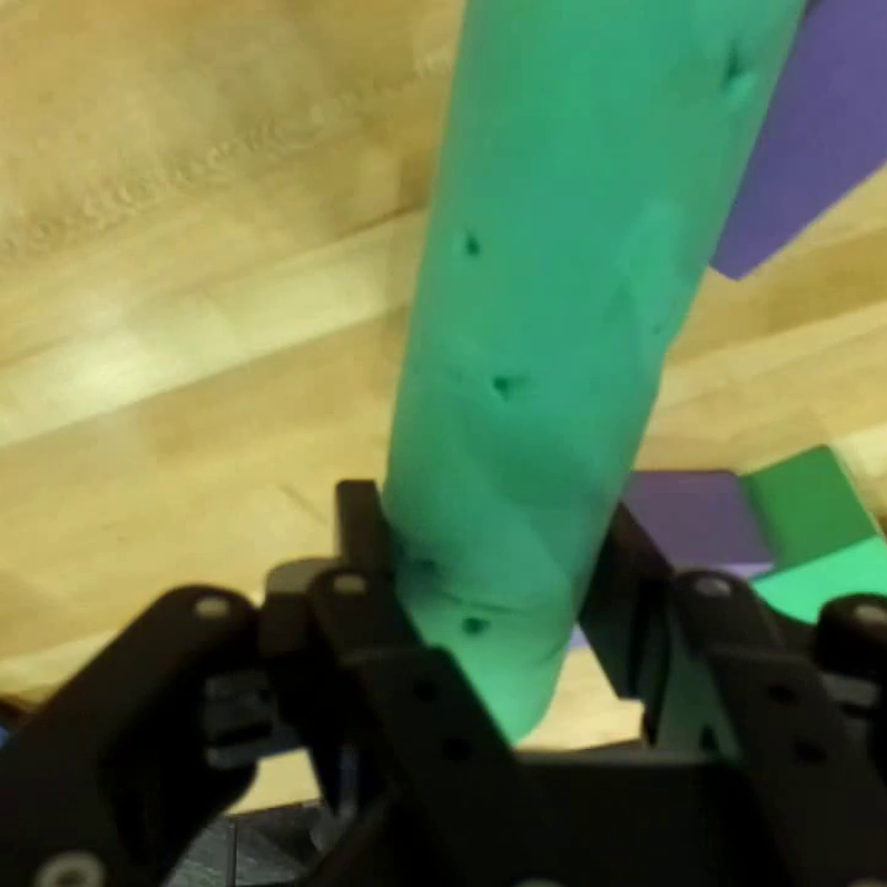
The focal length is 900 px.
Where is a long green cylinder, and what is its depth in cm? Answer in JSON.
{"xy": [612, 90], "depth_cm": 9.4}
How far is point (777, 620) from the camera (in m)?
0.126
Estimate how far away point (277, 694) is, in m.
0.116
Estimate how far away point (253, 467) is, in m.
0.272
